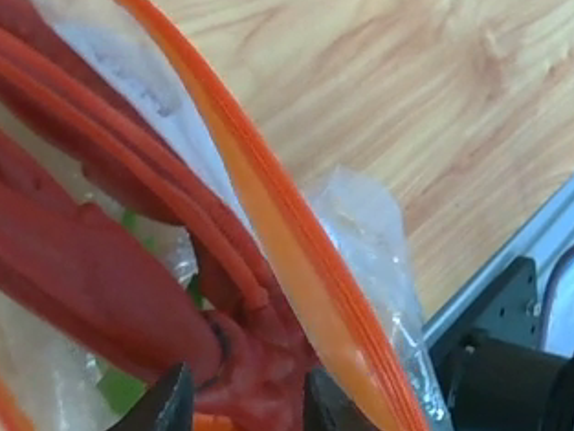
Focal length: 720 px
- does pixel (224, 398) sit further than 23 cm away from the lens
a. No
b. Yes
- a. No
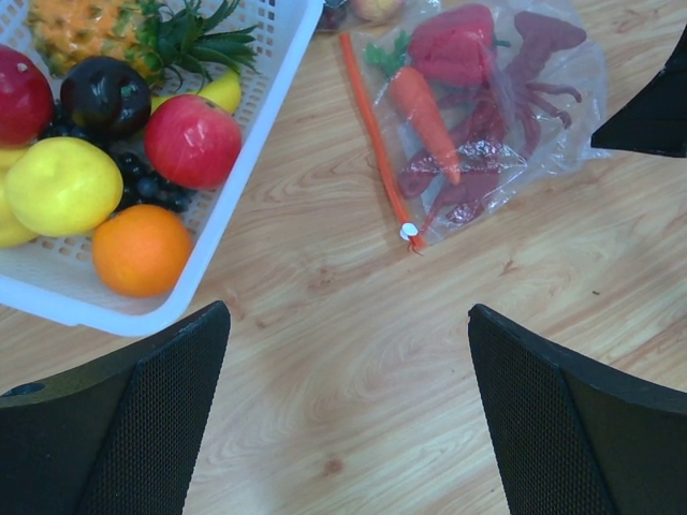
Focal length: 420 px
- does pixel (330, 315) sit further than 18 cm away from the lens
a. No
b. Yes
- b. Yes
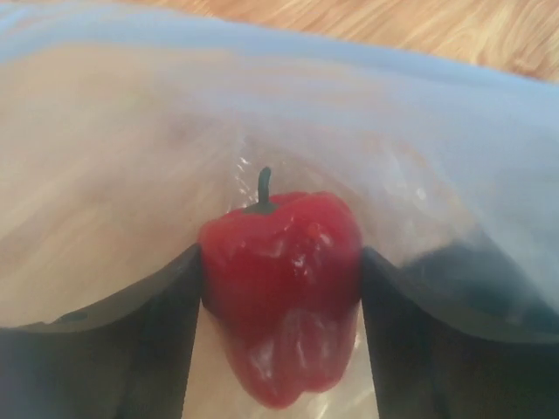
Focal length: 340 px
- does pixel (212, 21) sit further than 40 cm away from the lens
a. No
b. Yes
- a. No
